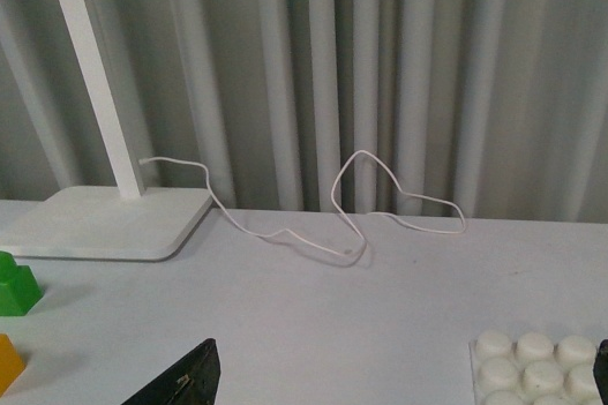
Relative to the hand, does the yellow block fall on the left or right?
left
Relative to the claw's center line in the wrist camera, how far up or down is the yellow block? Answer in centimeters. Leave out the unit. Positive means up.
-18.4
If we only count the gripper's forward direction, how far is the yellow block from the fingertips? Answer in centimeters. Leave out the unit.
18.2
